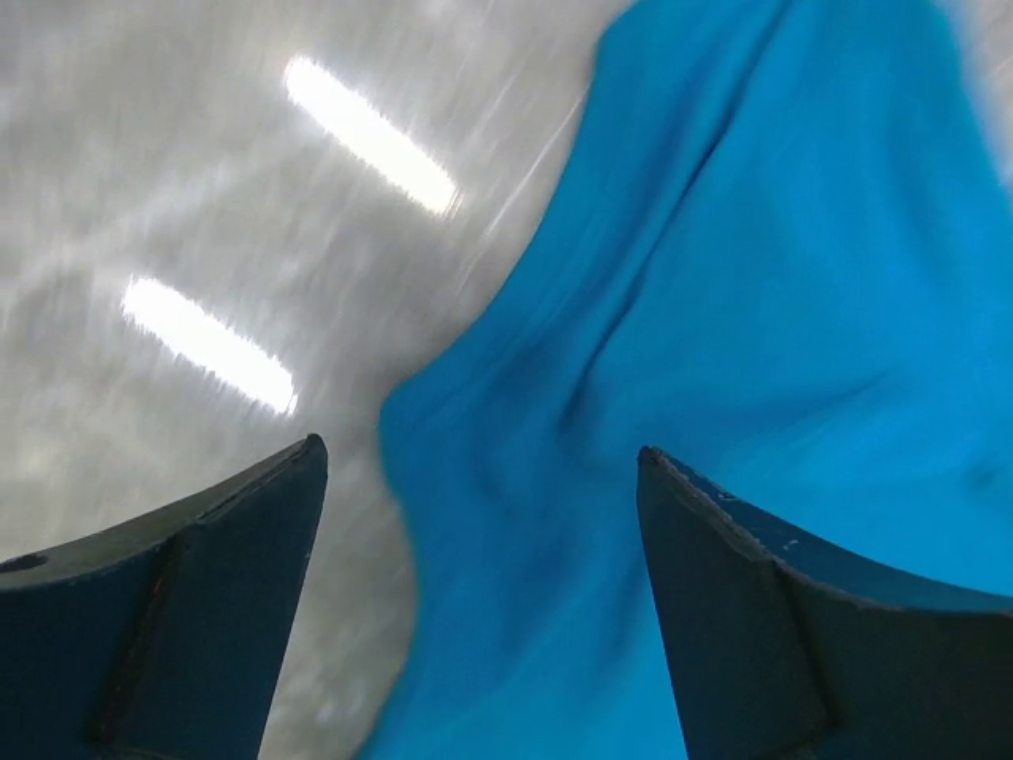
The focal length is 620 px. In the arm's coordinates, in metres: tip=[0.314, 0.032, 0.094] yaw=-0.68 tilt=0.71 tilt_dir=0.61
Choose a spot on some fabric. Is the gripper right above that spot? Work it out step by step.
Fabric: pixel (757, 288)
Going straight down, the gripper lands at: (439, 389)
Gap right in the image ≈ 0.122 m
Gap up in the image ≈ 0.037 m
Image right, in the arm's axes = (cos(yaw), sin(yaw)) = (cos(-0.68), sin(-0.68)) = (0.778, -0.629)
Image up, in the arm's axes = (-sin(yaw), cos(yaw)) = (0.629, 0.778)
Move = gap right * image right + gap up * image up = 0.122 * (0.778, -0.629) + 0.037 * (0.629, 0.778) = (0.118, -0.048) m
New position = tip + move = (0.314, 0.032) + (0.118, -0.048) = (0.432, -0.016) m
Distance to move = sqrt(0.118^2 + (-0.048)^2) = 0.127 m
Lined up (within 0.02 m)? 0.127 >= 0.02, so no
